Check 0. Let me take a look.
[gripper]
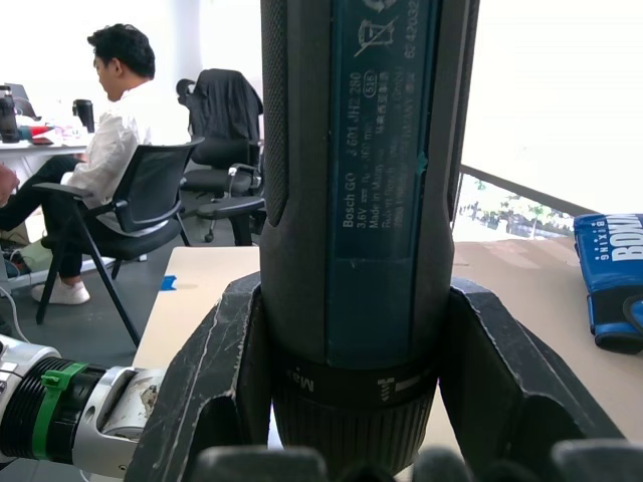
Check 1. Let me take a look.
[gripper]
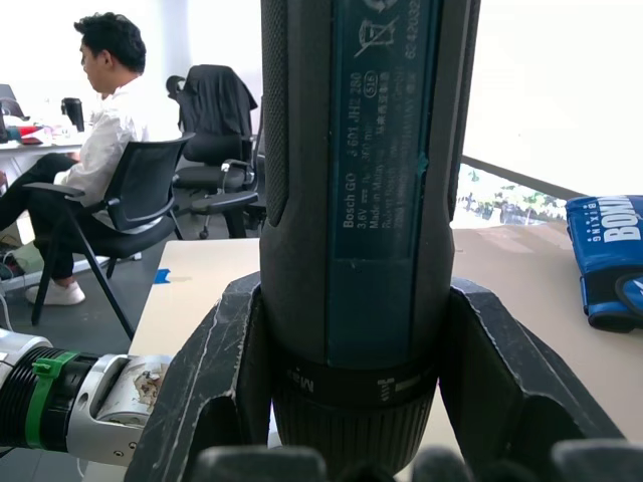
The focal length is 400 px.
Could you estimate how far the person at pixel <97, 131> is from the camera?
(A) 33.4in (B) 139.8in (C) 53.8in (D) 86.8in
C

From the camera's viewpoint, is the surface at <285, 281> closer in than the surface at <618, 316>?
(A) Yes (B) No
A

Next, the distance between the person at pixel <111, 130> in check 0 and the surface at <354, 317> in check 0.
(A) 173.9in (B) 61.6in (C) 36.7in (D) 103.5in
B

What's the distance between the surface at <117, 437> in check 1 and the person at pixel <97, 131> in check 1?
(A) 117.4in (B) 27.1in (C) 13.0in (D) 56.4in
D

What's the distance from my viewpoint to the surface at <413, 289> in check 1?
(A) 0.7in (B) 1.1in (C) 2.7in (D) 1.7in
C

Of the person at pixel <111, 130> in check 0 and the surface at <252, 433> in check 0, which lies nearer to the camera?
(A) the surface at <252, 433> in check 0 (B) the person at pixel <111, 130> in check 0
A

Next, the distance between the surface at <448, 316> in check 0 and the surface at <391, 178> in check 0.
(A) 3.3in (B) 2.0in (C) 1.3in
C

